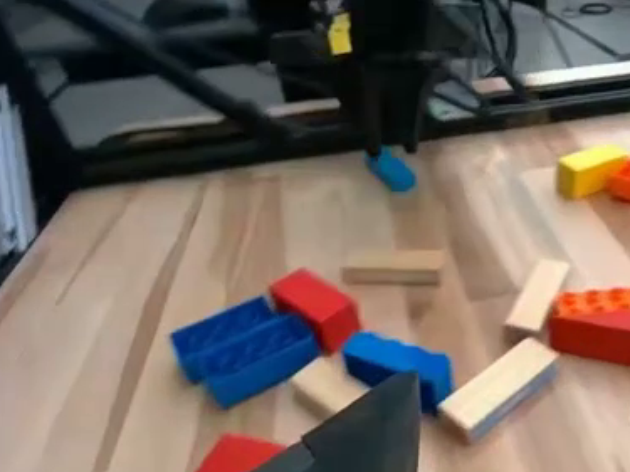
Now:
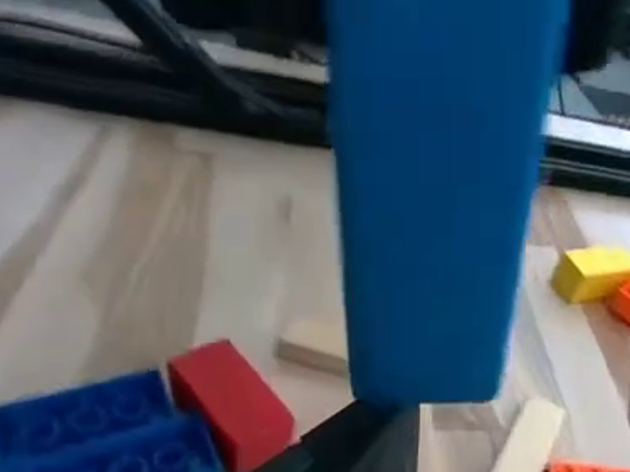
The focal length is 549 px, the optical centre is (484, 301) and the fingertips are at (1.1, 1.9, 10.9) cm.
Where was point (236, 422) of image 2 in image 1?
[318, 310]
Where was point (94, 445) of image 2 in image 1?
[233, 340]
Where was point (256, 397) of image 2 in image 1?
[329, 295]
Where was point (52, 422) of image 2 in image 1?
[207, 333]
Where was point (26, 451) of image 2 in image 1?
[195, 349]
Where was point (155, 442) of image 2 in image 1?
[269, 332]
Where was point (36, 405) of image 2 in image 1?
[195, 327]
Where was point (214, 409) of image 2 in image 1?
[302, 306]
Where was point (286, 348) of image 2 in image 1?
[348, 273]
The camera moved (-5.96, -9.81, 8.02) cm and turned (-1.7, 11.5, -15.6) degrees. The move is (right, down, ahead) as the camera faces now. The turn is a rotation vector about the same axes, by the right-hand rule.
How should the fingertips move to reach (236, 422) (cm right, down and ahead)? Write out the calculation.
Same point in image 1: (318, 310)
Lens distortion: small
Without the rotation = (318, 310) rotated by (1.7, -11.5, 15.6) degrees = (196, 229)
Disparity in y = 229 − 422 = -193 px
Pixels from centre = 229 − 301 = -72 px
Depth = (focal length × move down − pixels from centre × move ahead) / disparity = (549 × (-9.81) − (-72) × 8.02) / (-193) = (-5385.69 − (-577.44)) / (-193) = -4808.25 / (-193) = 24.9 cm
Right of the camera ≈ -11.4 cm
Down from the camera ≈ 5.5 cm
Offset = (right, down, depth) − fingertips = (-11.4, 5.5, 24.9) − (1.1, 1.9, 10.9) = (-12.5, 3.6, 14.0) cm
If I closed now, would that point be between the fingertips? no
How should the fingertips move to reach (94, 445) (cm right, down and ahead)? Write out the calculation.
Same point in image 1: (233, 340)
Lens distortion: small
Without the rotation = (233, 340) rotated by (1.7, -11.5, 15.6) degrees = (86, 234)
Disparity in y = 234 − 445 = -211 px
Pixels from centre = 234 − 301 = -67 px
Depth = (focal length × move down − pixels from centre × move ahead) / disparity = (549 × (-9.81) − (-67) × 8.02) / (-211) = (-5385.69 − (-537.34)) / (-211) = -4848.35 / (-211) = 23.0 cm
Right of the camera ≈ -16.6 cm
Down from the camera ≈ 6.1 cm
Offset = (right, down, depth) − fingertips = (-16.6, 6.1, 23.0) − (1.1, 1.9, 10.9) = (-17.7, 4.2, 12.1) cm
If I closed now, would that point be between the fingertips? no
